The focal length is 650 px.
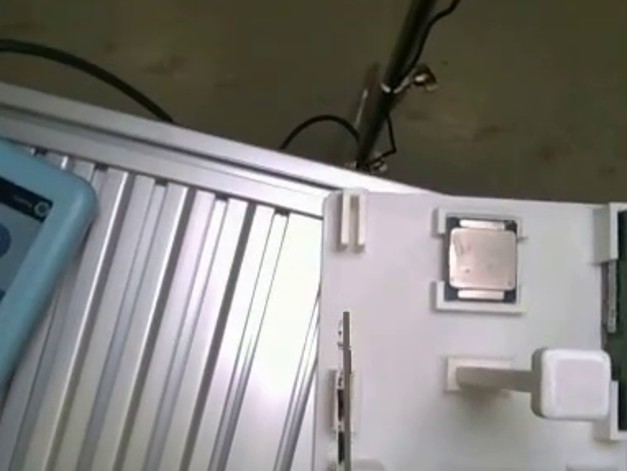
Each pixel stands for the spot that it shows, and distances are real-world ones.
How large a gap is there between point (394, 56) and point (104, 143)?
0.270 meters

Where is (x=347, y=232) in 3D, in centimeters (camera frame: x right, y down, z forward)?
(2.0, -0.1, 39.2)

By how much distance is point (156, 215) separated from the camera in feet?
1.378

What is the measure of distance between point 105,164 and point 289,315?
155 millimetres

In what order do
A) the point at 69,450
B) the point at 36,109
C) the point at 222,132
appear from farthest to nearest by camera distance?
1. the point at 222,132
2. the point at 36,109
3. the point at 69,450

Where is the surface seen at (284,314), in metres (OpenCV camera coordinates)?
(-0.018, 0.051, 0.410)

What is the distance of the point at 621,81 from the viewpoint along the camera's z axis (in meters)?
1.436

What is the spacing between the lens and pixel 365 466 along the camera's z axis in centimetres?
37.8

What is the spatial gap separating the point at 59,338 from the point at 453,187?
1.061m

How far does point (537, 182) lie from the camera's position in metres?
1.363

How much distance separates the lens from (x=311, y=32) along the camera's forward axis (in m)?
1.407

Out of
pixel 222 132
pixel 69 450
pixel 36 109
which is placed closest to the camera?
pixel 69 450

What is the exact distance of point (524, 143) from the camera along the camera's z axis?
4.537 ft

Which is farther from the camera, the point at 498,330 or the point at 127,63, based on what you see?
the point at 127,63

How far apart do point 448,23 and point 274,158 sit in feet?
3.707

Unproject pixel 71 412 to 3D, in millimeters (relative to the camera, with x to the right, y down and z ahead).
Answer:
(-150, 110, 388)

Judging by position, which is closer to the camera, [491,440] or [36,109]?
[491,440]

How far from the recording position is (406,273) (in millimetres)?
411

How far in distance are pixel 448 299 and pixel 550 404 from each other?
14.7 centimetres

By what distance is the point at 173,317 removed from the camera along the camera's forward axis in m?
0.405

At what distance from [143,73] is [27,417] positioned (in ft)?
3.564

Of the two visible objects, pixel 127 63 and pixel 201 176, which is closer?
pixel 201 176

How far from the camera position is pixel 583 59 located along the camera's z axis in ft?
4.732
